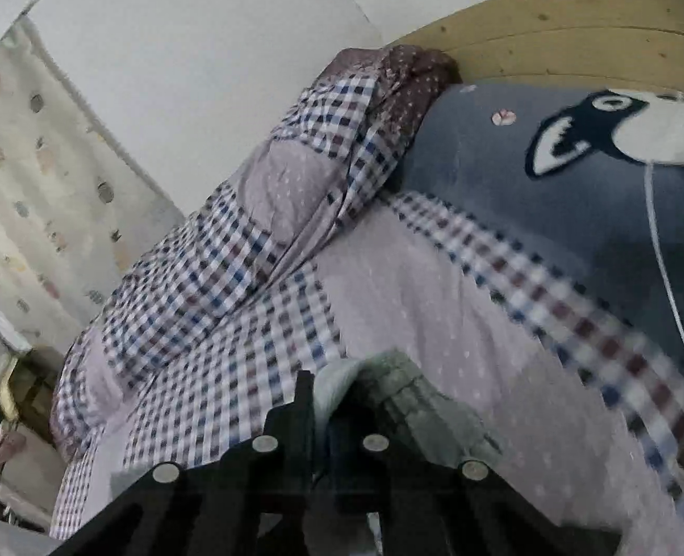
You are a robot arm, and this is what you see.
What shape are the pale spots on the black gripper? Round
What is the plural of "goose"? Geese
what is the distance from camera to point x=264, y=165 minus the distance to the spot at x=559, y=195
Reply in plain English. Along the optical axis, point x=264, y=165 is offset behind the spot at x=559, y=195 by 485mm.
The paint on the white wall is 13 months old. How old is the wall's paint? 13 months
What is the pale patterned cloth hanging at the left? It is a curtain.
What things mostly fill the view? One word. Bedding
